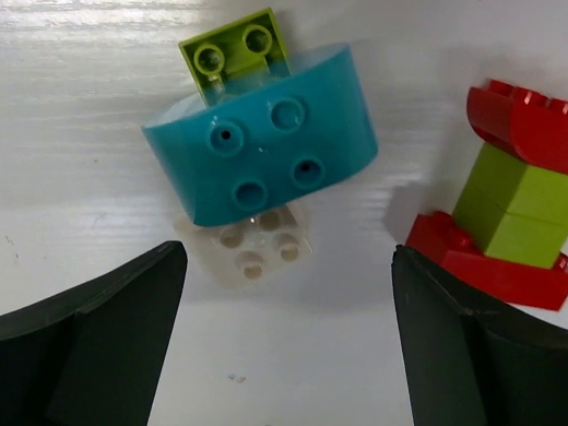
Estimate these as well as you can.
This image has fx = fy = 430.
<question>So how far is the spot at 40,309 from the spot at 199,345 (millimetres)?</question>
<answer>Estimated: 127 millimetres.</answer>
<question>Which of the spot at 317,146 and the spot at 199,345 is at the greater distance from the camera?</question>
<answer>I'd go with the spot at 199,345.</answer>
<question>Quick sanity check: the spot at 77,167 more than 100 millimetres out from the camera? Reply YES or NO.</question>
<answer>YES</answer>
